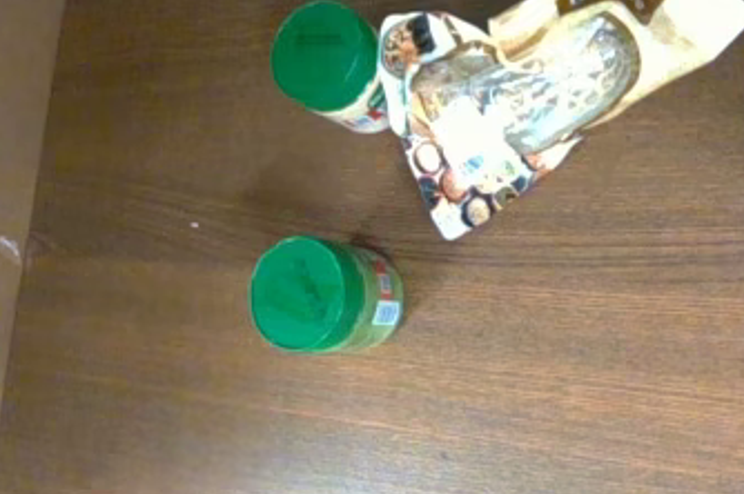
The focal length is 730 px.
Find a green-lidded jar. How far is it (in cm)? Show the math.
Position in the image: (326, 288)
Edge pixels: (250, 293), (402, 293)
Span in the image = 402 - 250 = 152 px
True span ≈ 9.4 cm
Distance = focal length · true span / span in the image = 730 · 9.4 / 152 = 45.1 cm
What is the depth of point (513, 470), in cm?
43.0
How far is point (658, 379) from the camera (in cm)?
40.5
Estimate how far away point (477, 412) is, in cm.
44.5
